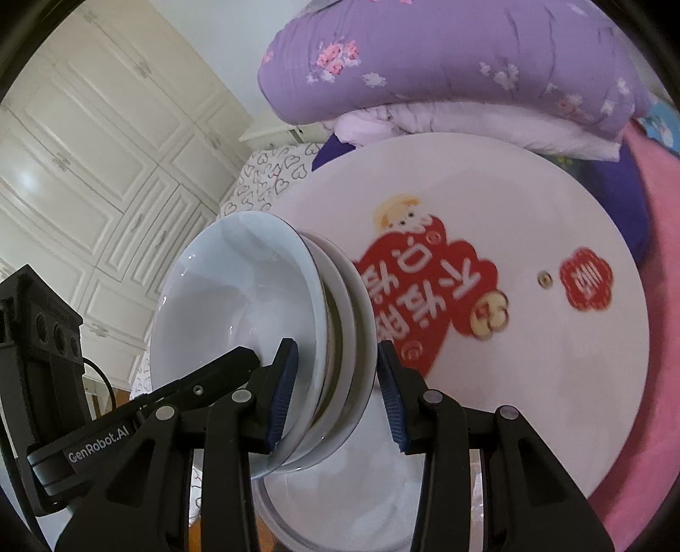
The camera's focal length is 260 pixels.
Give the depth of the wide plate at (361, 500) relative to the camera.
About 182 millimeters
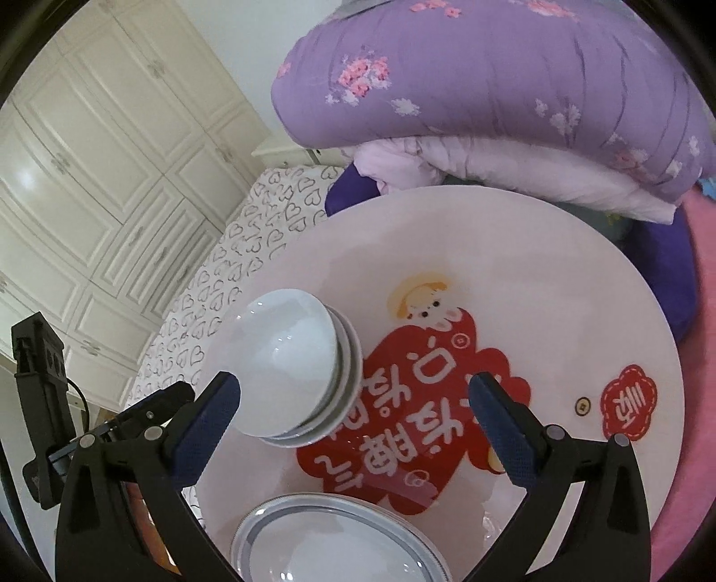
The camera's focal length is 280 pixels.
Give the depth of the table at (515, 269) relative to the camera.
About 248 millimeters
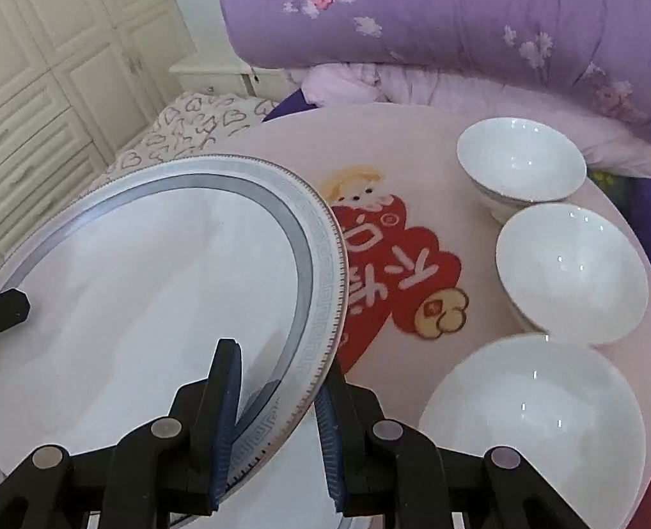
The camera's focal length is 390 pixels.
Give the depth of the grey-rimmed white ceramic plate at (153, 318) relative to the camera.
About 156 millimeters
